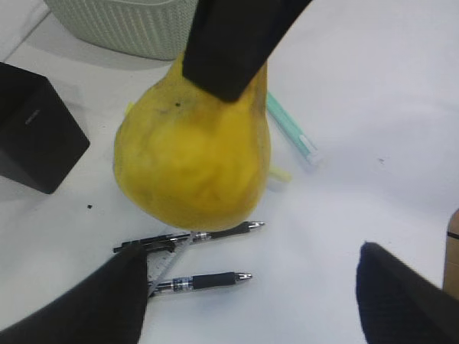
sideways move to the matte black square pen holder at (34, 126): Left 19.5 cm
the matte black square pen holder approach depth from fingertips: 23.4 cm
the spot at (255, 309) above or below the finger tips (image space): Below
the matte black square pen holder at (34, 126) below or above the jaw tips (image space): Above
